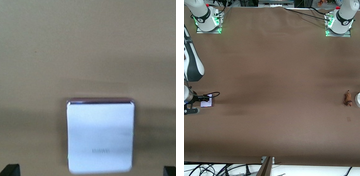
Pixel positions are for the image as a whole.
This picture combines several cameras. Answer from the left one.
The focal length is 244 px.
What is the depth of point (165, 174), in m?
0.140
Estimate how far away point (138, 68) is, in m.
0.273
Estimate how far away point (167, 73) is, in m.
0.276
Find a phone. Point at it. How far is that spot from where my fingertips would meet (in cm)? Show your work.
Where the fingertips would meet: at (94, 171), depth: about 16.4 cm
Phone: at (100, 135), depth: about 27.6 cm
Forward = object depth - fingertip depth = 27.6 - 16.4 = 11.2 cm
Right of the fingertips: about 0.0 cm
Down from the fingertips: about -0.1 cm
Total distance = sqrt(forward^2 + right^2 + down^2) = sqrt(11.2^2 + 0.0^2 + (-0.1)^2) = 11.2 cm
